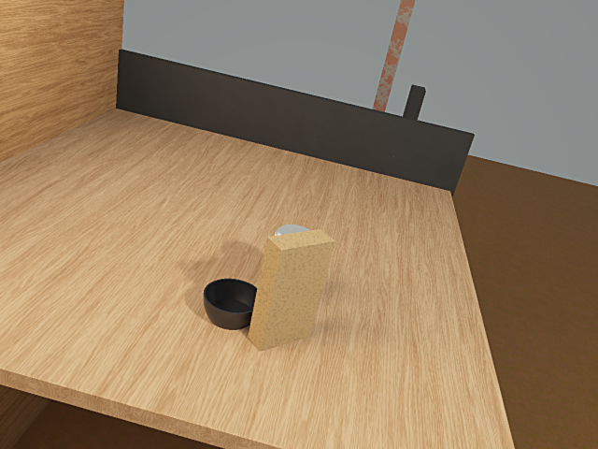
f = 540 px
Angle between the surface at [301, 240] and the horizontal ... 1 deg
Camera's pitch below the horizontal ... 26 deg
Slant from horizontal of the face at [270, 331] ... 90 deg
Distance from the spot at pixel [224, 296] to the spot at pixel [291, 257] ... 19 centimeters
